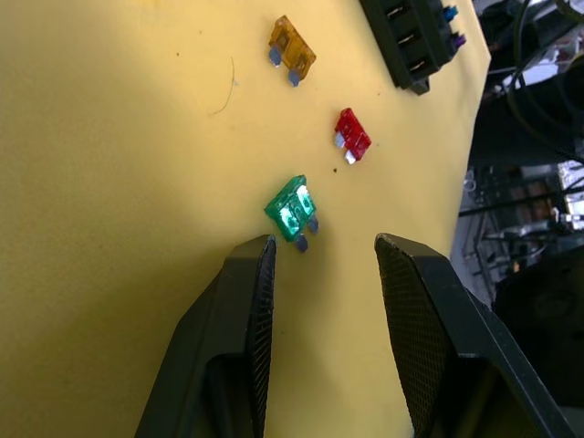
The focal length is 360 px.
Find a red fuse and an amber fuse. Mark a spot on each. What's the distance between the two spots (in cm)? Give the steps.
Red fuse: at (351, 136), depth: about 14.6 cm
Amber fuse: at (292, 50), depth: about 12.4 cm
Gap in the image plane: about 3.5 cm
Depth gap = 14.6 - 12.4 = 2.2 cm
Straight-line distance = sqrt(gap in the image plane^2 + depth gap^2) = sqrt(3.5^2 + 2.2^2) = 4.1 cm
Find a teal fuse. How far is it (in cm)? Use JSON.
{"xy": [290, 208], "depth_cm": 10.8}
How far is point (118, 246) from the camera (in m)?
0.073
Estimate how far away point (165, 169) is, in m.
0.084
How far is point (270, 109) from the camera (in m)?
0.116
